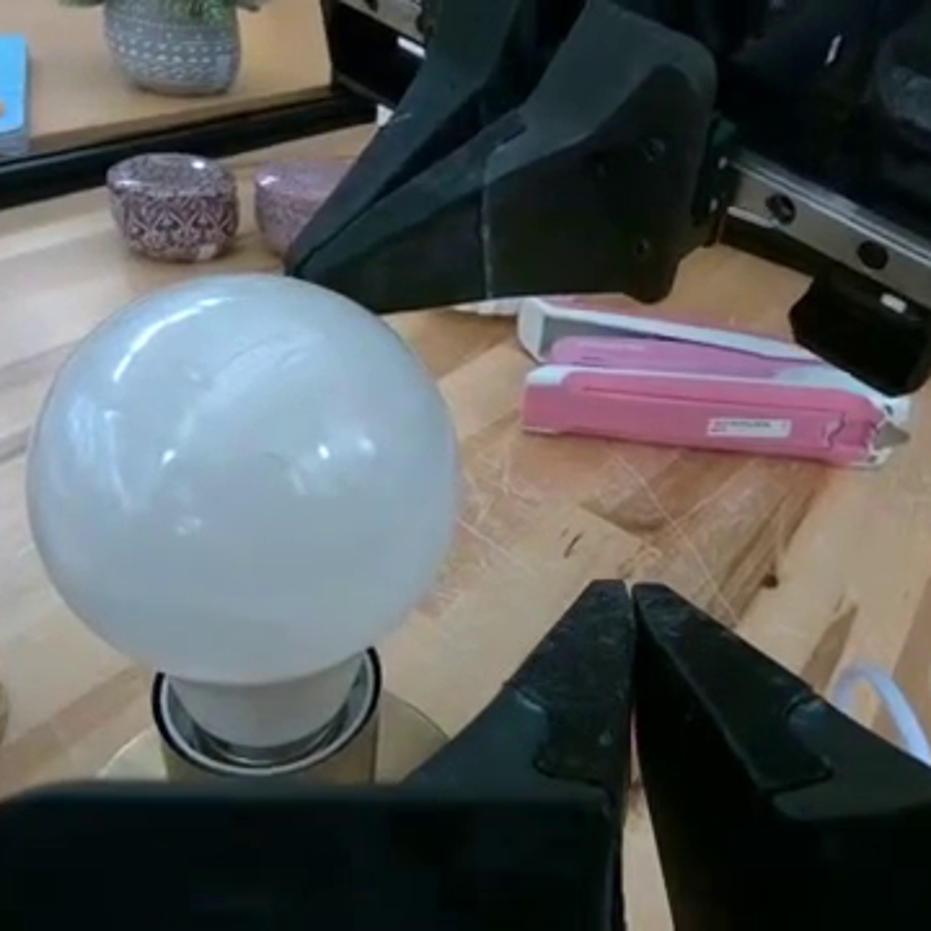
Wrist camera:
> The lightbulb @ (241,479) less wide than 3 centimetres? Yes or no?
No
> Distance of the lightbulb @ (241,479) from the lens (centimeters)?
About 10.1 centimetres
